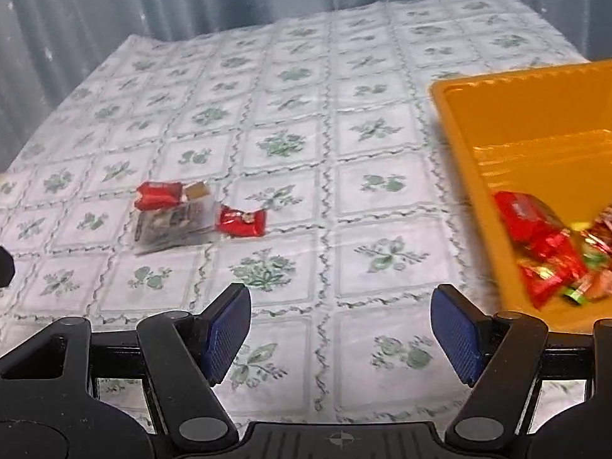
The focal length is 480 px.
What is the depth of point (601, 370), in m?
0.067
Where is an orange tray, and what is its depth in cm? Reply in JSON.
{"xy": [563, 135], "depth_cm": 42.3}
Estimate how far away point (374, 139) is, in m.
0.475
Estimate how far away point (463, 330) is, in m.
0.105
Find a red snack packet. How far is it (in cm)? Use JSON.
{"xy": [238, 223], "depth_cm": 39.2}
